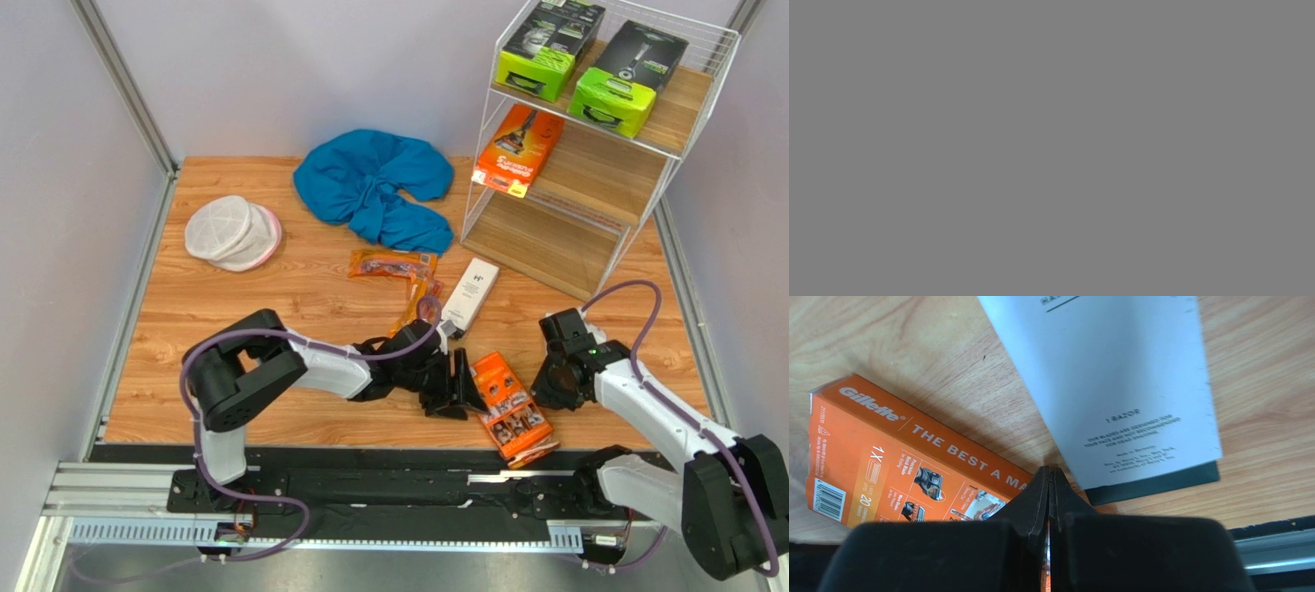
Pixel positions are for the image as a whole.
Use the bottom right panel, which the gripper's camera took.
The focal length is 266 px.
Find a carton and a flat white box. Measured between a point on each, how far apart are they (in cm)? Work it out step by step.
Carton: at (900, 463), depth ≈ 13.4 cm
Flat white box: at (1110, 388), depth ≈ 8.5 cm
Difference in the image plane ≈ 9.9 cm
Depth difference = 13.4 - 8.5 = 4.9 cm
Straight-line distance = sqrt(difference in the image plane^2 + depth difference^2) = sqrt(9.9^2 + 4.9^2) = 11.0 cm
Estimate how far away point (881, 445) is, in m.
0.129
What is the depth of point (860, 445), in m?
0.131
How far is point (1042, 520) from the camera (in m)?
0.082
